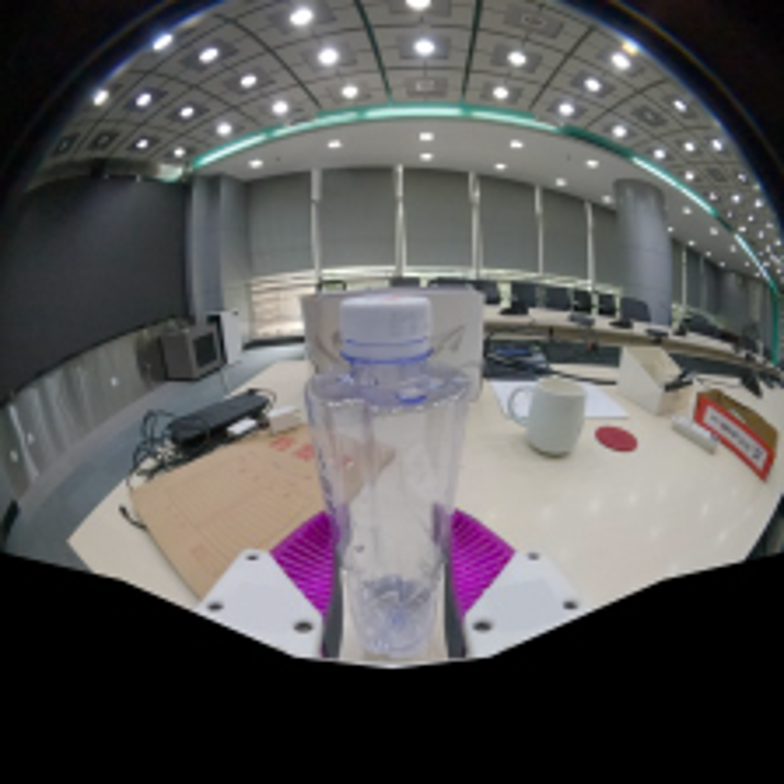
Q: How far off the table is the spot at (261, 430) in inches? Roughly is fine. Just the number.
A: 0
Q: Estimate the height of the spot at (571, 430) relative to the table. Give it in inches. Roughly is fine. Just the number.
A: 2
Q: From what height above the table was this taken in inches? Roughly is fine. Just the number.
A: 9
